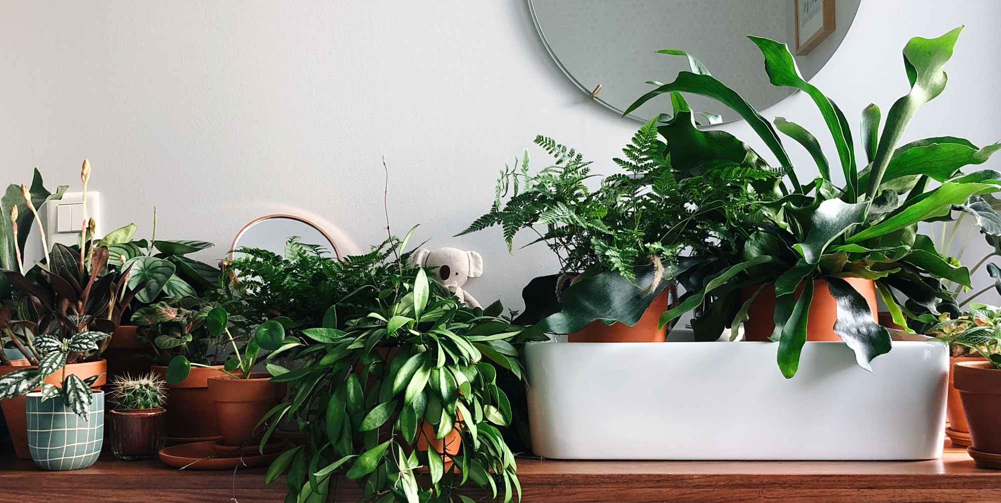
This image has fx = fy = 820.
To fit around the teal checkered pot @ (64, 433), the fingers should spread 106 millimeters.
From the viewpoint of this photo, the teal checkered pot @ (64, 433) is 1117 millimeters away.
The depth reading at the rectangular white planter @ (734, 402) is 1101 millimeters.
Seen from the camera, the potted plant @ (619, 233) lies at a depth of 1100 millimeters.
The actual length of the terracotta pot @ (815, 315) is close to 184 millimeters.
